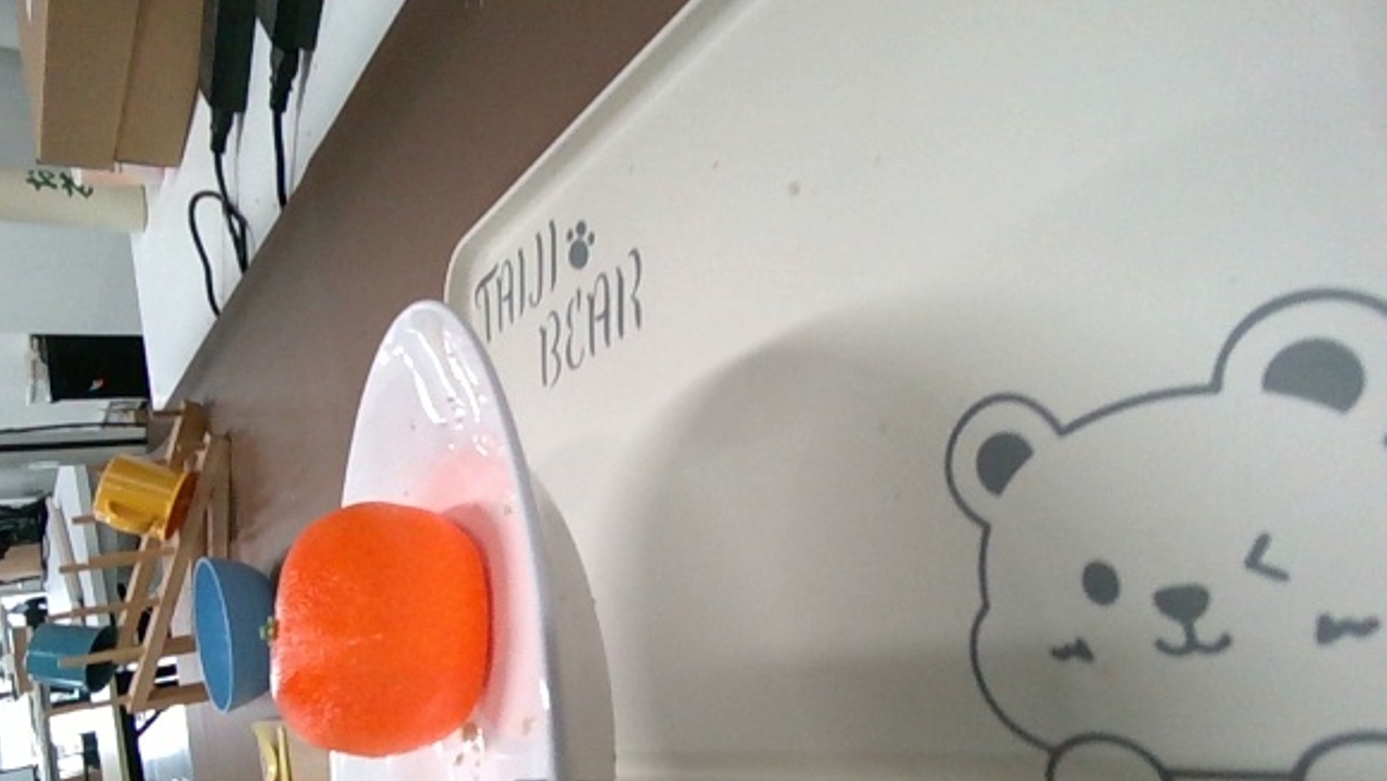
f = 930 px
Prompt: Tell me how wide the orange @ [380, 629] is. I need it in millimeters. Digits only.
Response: 57

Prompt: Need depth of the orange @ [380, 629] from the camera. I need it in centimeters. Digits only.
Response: 22.8

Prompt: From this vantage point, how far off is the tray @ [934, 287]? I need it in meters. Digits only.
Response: 0.245

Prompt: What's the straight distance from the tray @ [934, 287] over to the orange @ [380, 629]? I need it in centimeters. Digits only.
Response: 16.8

